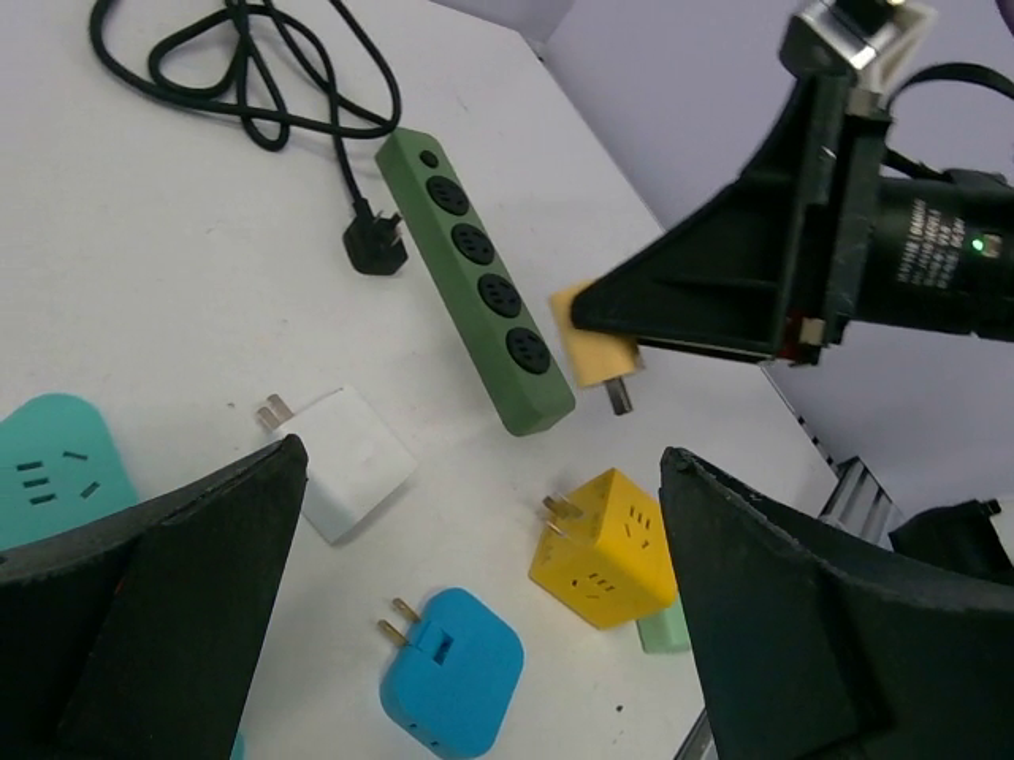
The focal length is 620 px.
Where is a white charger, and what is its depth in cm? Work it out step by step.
Location: (360, 463)
Endpoints: (295, 412), (375, 506)
Span in the image = √((375 - 295)² + (506 - 412)²) = 123 px
Actual span ≈ 5.6 cm
Depth = focal length × actual span / span in the image = 620 × 5.6 / 123 = 28.2 cm
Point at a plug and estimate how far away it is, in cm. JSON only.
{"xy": [449, 684], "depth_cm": 27.5}
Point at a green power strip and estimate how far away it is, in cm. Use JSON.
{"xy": [518, 371], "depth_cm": 40.0}
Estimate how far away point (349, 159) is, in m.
0.453
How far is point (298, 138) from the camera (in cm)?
43.0
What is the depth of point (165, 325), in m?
0.298
